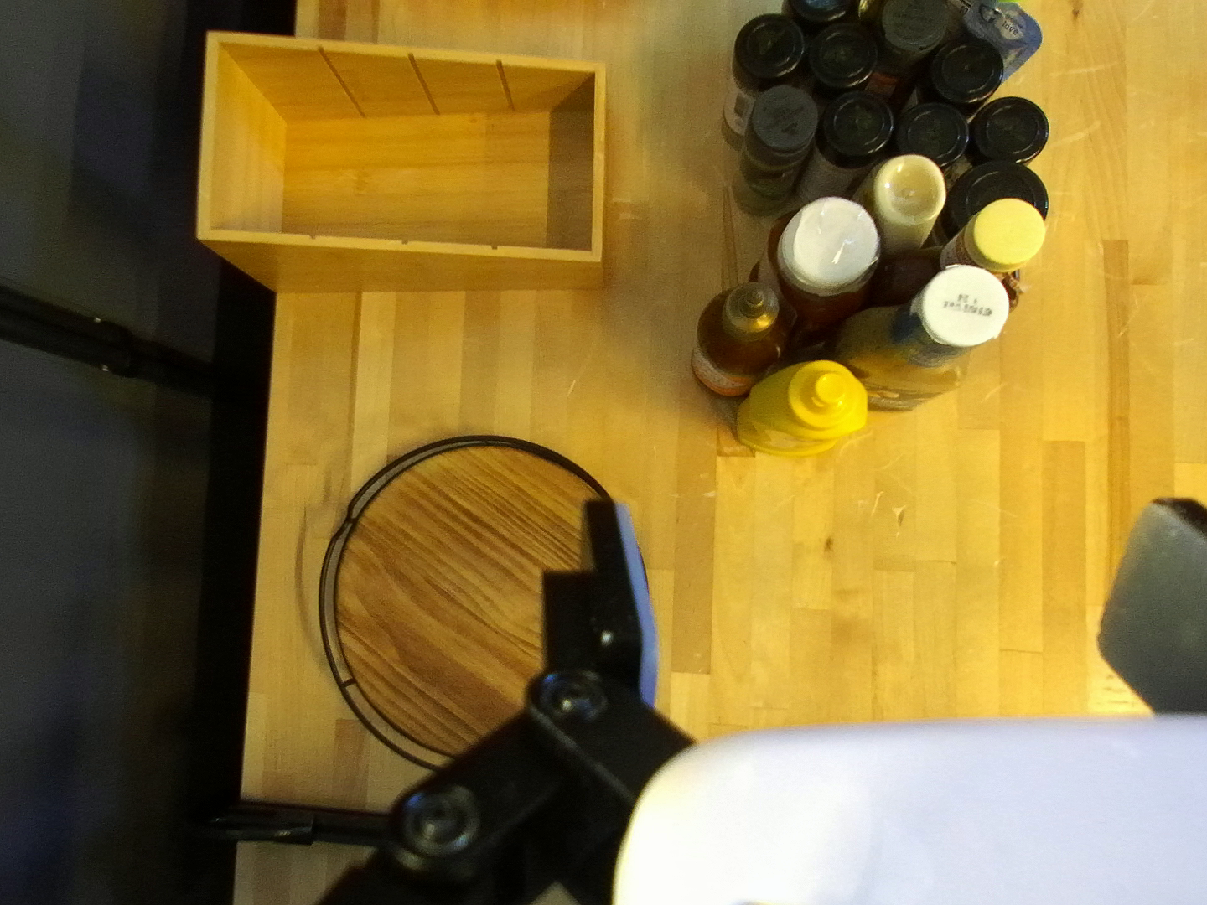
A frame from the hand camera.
If the camera pans right, will the white cap @ x=826, y=252 drift toward the middle of the frame?
yes
If the white cap @ x=826, y=252 were slid straight up to the top edge of the photo, would it still be in the right half?
yes
